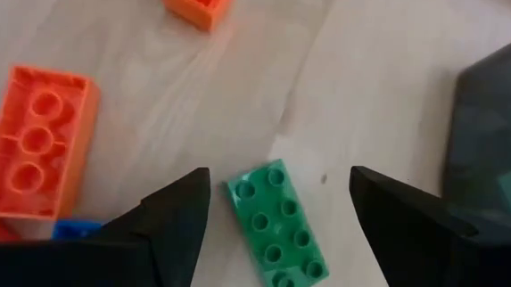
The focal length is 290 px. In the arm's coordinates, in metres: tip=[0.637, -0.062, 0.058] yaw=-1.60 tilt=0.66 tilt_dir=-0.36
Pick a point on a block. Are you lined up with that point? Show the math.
Block: at (35, 158)
Where the gripper would land if lowered straight down: (255, 184)
Gap right in the picture: about -0.094 m
Gap up in the picture: about 0.008 m
Picture right, in the arm's axes = (cos(yaw), sin(yaw)) = (cos(-1.60), sin(-1.60)) = (-0.029, -1.000)
Picture up, in the arm's axes = (-sin(yaw), cos(yaw)) = (1.000, -0.029)
Move = gap right * picture right + gap up * picture up = -0.094 * (-0.029, -1.000) + 0.008 * (1.000, -0.029) = (0.011, 0.094) m
Target = tip + move = (0.637, -0.062) + (0.011, 0.094) = (0.648, 0.032) m
Distance to move = sqrt(0.011^2 + 0.094^2) = 0.095 m
Lined up (within 0.02 m)? 0.095 >= 0.02, so no
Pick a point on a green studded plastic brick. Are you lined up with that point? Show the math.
Green studded plastic brick: at (291, 264)
Where the gripper would land if lowered straight down: (255, 184)
Gap right in the picture: about 0.018 m
Gap up in the picture: about -0.038 m
Picture right, in the arm's axes = (cos(yaw), sin(yaw)) = (cos(-1.60), sin(-1.60)) = (-0.029, -1.000)
Picture up, in the arm's axes = (-sin(yaw), cos(yaw)) = (1.000, -0.029)
Move = gap right * picture right + gap up * picture up = 0.018 * (-0.029, -1.000) + (-0.038) * (1.000, -0.029) = (-0.039, -0.017) m
Target = tip + move = (0.637, -0.062) + (-0.039, -0.017) = (0.598, -0.079) m
Distance to move = sqrt((-0.039)^2 + (-0.017)^2) = 0.043 m
Lined up (within 0.02 m)? 0.043 >= 0.02, so no
